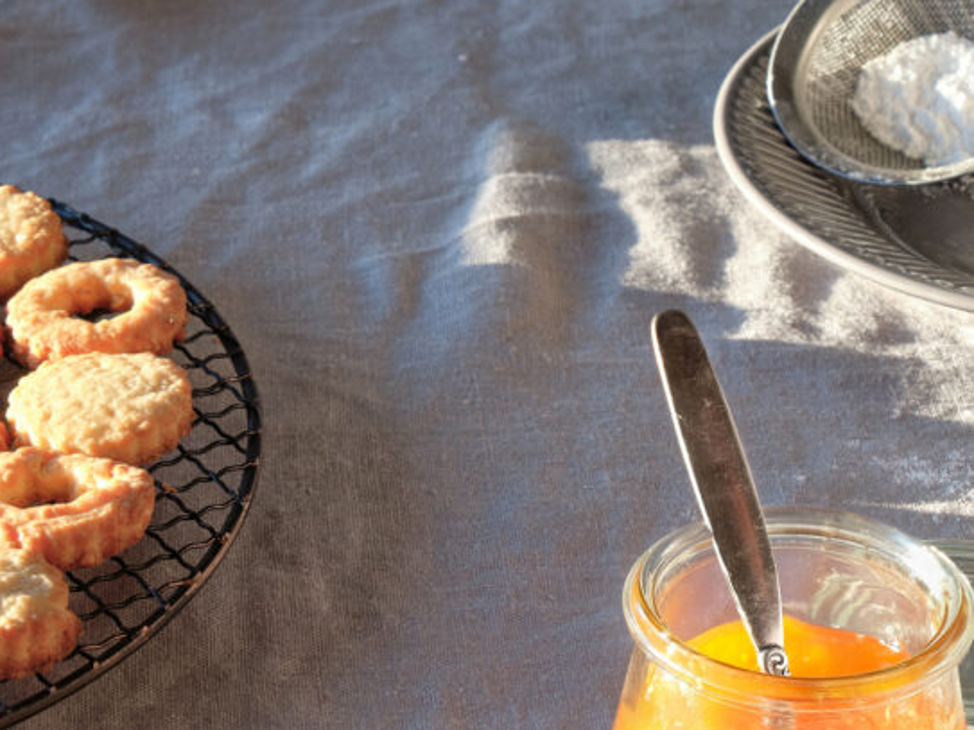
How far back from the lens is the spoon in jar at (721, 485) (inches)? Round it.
~22 in
